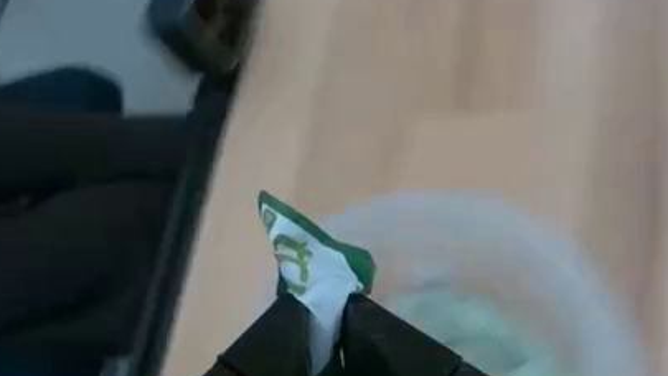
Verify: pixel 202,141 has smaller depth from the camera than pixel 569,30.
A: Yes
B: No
B: No
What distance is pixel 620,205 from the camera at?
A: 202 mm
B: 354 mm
A: 202 mm
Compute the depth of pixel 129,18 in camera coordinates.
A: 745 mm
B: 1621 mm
B: 1621 mm
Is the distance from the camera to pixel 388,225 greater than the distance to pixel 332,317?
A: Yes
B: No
A: Yes
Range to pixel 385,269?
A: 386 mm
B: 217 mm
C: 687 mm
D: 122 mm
B: 217 mm
